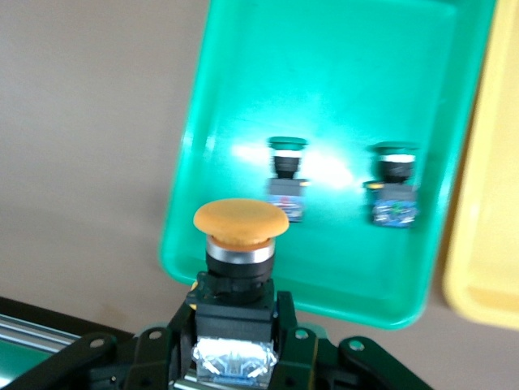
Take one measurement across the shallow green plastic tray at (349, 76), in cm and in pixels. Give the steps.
Physical size ≈ 24.9 cm
Opposite edges: (190, 111), (456, 168)
Apparent size = √((456 − 190)² + (168 − 111)²) = 272 px
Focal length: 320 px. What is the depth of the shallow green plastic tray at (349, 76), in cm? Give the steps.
Distance = focal length × physical size / apparent size = 320 × 24.9 / 272 = 29.3 cm
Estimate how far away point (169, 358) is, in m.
0.104
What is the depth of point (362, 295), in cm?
31.3
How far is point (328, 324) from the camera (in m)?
0.316
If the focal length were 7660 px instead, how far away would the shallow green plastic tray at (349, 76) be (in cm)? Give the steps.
Distance = focal length × physical size / apparent size = 7660 × 24.9 / 272 = 701.2 cm
